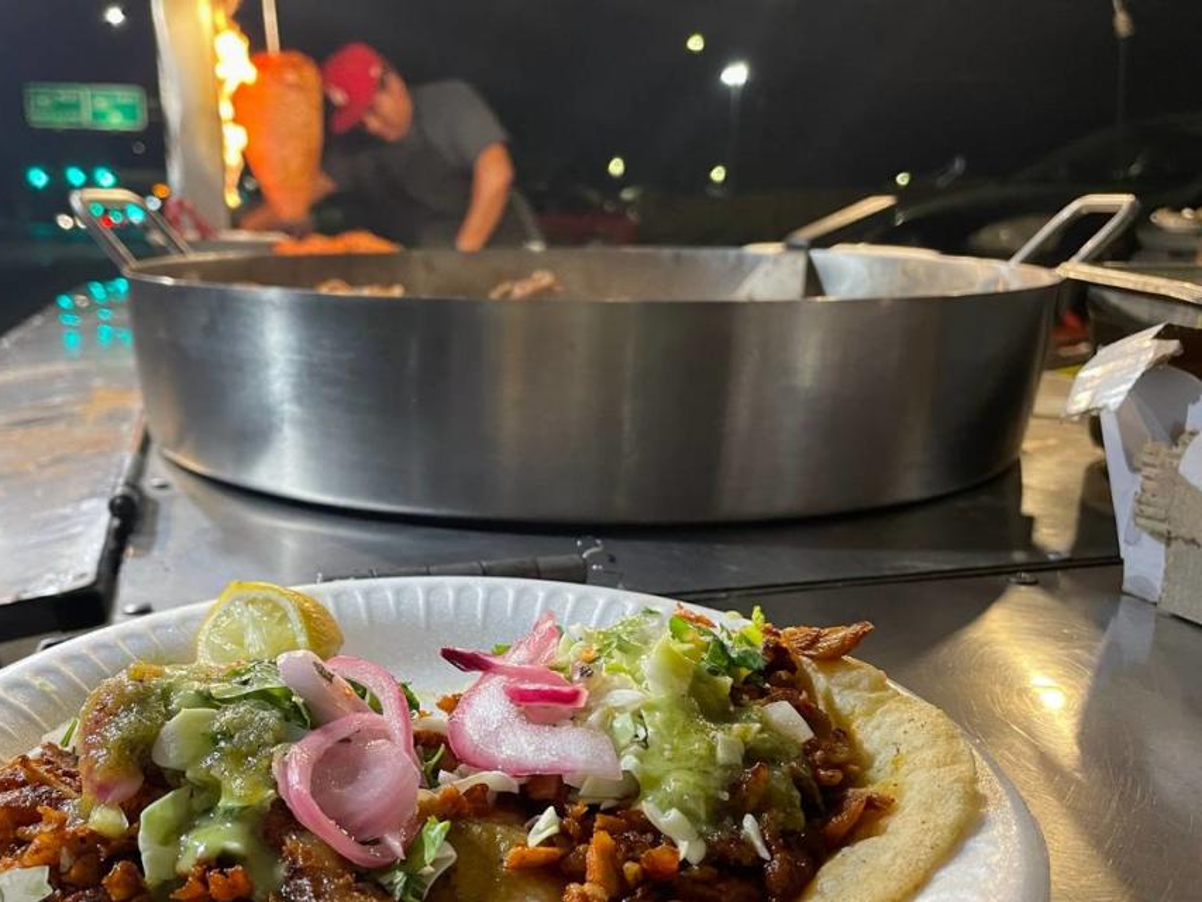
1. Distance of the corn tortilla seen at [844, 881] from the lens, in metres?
0.319 metres.
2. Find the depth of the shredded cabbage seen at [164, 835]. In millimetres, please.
318 millimetres.
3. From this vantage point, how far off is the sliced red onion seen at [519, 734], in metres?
0.351 metres.
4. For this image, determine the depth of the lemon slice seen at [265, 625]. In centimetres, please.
38.5 centimetres.
